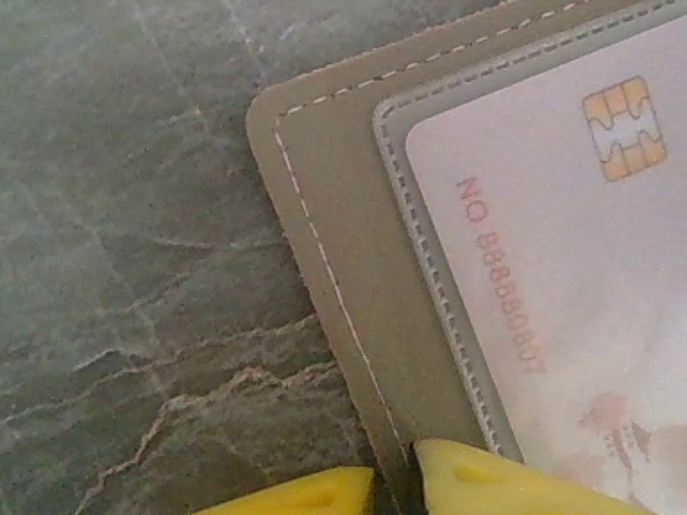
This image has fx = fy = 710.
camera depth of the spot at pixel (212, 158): 8.5cm
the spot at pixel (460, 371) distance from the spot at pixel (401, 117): 3.3cm
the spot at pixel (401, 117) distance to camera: 8.5cm
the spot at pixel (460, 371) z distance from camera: 9.0cm
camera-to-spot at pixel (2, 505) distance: 8.8cm
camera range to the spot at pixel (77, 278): 8.5cm
